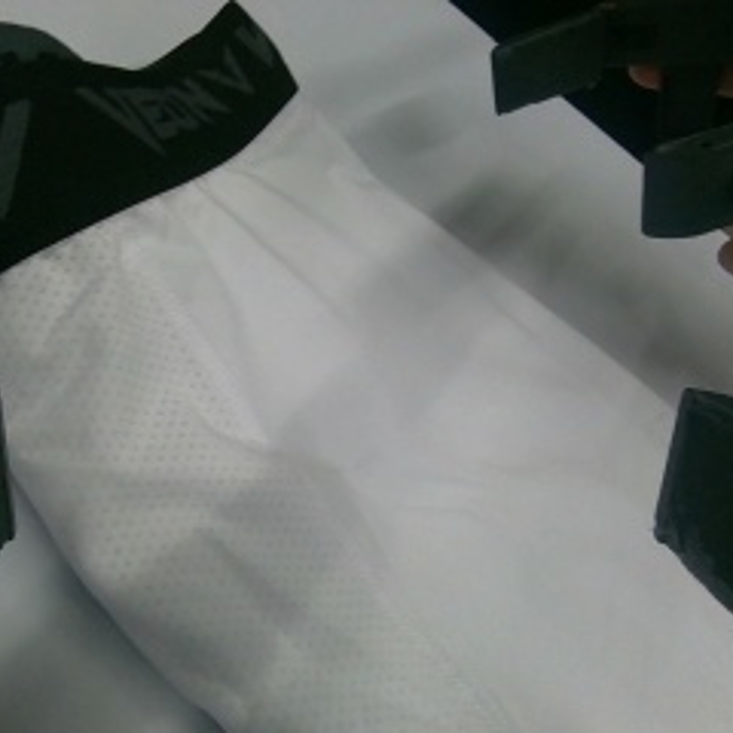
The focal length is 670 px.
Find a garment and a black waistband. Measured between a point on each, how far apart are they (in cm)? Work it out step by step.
Garment: pixel (172, 291), depth ≈ 15.3 cm
Black waistband: pixel (44, 145), depth ≈ 13.5 cm
Gap across the image ≈ 3.7 cm
Depth gap = 15.3 − 13.5 = 1.8 cm
Total distance = √(gap across the image² + depth gap²) = √(3.7² + 1.8²) = 4.1 cm
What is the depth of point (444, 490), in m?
0.187
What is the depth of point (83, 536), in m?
0.129
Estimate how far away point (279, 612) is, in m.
0.136
